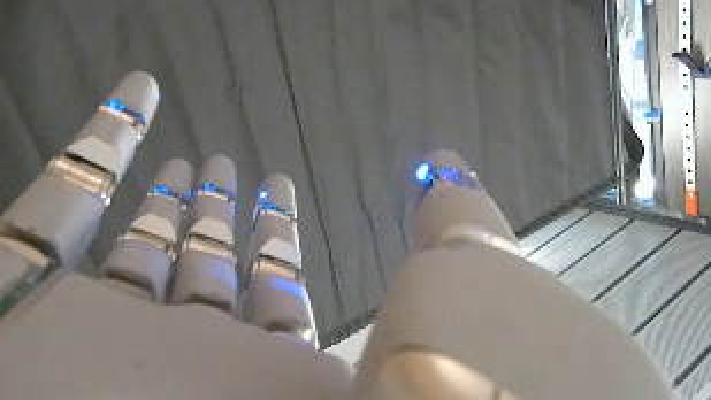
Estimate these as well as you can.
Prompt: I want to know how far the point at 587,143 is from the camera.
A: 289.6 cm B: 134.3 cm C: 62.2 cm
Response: B: 134.3 cm

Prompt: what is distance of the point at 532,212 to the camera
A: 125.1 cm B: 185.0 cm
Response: A: 125.1 cm

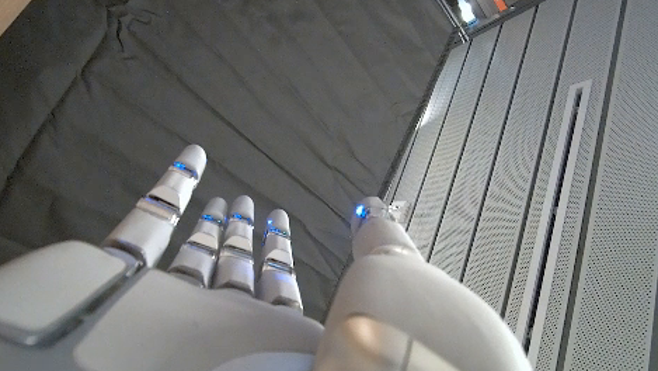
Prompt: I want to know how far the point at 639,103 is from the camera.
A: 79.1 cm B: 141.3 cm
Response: B: 141.3 cm

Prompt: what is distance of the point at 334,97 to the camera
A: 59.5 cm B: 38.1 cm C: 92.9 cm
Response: C: 92.9 cm

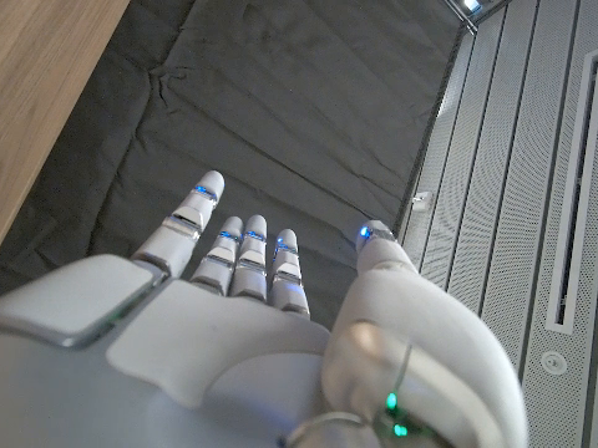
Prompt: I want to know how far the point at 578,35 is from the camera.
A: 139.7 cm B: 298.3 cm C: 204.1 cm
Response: A: 139.7 cm

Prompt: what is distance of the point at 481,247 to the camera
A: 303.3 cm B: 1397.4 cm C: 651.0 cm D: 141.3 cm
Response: D: 141.3 cm

